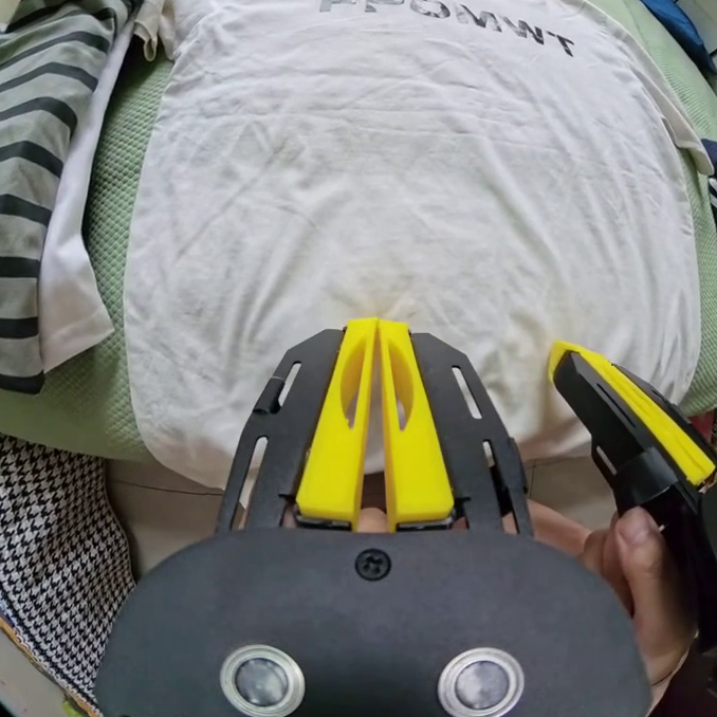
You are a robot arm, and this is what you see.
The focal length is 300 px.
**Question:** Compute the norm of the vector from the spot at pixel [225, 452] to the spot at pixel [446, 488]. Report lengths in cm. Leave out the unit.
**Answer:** 18.8

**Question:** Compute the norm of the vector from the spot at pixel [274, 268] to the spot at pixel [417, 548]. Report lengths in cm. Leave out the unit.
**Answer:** 17.9

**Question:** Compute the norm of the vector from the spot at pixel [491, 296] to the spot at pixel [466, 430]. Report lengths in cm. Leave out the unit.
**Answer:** 13.9

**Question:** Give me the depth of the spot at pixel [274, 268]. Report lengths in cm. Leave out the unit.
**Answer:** 18.7

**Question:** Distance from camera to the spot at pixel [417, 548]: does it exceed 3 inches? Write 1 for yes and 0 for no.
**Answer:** 0

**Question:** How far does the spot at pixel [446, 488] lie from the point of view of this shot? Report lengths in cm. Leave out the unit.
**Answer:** 6.7

